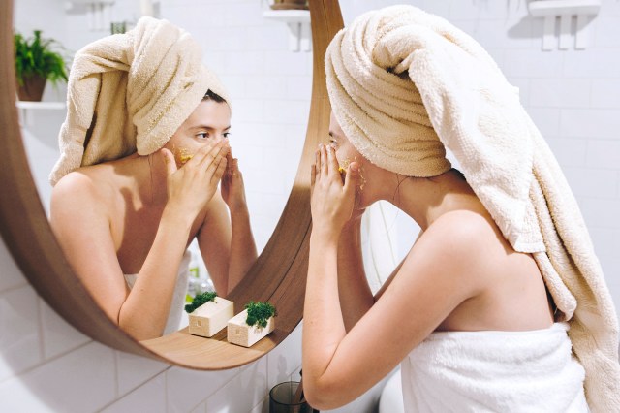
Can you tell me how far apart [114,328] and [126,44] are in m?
0.34

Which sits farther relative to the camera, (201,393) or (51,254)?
(201,393)

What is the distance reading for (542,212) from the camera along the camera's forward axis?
2.64ft

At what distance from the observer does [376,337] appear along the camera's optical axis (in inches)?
30.8

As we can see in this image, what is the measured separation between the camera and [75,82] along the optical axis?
23.6 inches

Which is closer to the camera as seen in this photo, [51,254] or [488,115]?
[51,254]

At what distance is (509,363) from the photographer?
820 mm

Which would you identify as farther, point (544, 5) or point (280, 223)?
point (544, 5)

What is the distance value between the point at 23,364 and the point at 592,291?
786 millimetres

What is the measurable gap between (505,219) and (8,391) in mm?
644

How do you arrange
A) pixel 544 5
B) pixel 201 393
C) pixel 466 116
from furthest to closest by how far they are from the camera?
pixel 544 5 → pixel 201 393 → pixel 466 116

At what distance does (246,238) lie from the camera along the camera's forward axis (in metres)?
1.05

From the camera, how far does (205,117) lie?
0.84 m

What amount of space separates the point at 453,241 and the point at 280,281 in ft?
1.51

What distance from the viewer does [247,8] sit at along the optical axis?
1.02 m

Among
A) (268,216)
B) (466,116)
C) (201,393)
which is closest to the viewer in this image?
(466,116)

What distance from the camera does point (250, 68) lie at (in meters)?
1.01

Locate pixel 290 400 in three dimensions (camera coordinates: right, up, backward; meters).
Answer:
(-0.04, -0.39, -1.10)

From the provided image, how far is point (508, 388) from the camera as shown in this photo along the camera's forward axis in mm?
813

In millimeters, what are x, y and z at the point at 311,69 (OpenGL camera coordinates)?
(3, 301, -1196)

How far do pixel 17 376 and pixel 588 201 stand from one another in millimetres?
1900

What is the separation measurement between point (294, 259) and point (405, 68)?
21.0 inches

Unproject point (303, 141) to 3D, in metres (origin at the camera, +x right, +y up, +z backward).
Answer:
(-0.01, 0.15, -1.21)
